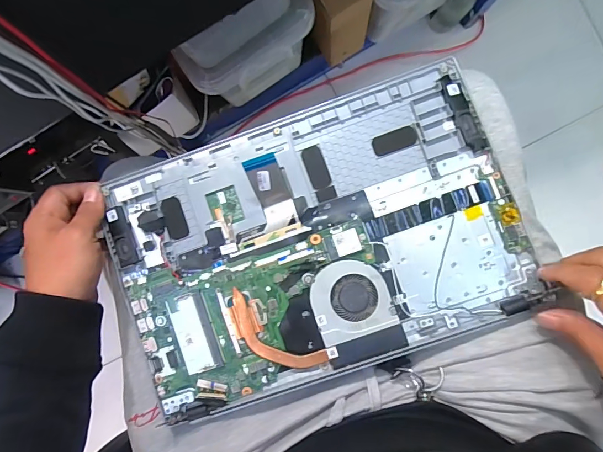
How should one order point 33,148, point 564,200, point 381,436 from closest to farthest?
point 381,436 < point 33,148 < point 564,200

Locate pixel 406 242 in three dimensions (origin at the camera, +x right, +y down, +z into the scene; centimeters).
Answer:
(9.5, 1.6, 34.7)

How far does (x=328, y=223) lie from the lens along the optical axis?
13.76 inches

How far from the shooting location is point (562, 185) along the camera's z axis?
95.4 centimetres

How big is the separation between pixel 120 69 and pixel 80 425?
0.387 metres

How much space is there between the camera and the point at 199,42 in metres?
0.560

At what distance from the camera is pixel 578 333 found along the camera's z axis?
0.980ft

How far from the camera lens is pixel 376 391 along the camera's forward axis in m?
0.344

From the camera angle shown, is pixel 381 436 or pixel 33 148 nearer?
pixel 381 436

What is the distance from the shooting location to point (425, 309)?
13.39 inches

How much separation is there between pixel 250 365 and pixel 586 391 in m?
0.300

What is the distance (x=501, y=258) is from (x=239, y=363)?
9.96 inches

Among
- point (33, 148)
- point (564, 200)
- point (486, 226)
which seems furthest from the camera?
point (564, 200)

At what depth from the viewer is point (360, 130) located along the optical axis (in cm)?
35.9

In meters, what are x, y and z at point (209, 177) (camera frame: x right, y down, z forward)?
(-0.089, -0.046, 0.354)

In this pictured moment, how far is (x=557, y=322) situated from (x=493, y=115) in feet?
0.626

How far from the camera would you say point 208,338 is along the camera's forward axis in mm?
335

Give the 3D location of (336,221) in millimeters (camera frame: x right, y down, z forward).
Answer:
(31, -3, 350)

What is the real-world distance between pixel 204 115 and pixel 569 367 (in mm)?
786

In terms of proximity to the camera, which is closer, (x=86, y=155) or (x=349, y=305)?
(x=349, y=305)

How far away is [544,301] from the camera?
332mm

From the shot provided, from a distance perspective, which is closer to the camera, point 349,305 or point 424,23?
point 349,305

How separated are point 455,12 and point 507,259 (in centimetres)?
76.7
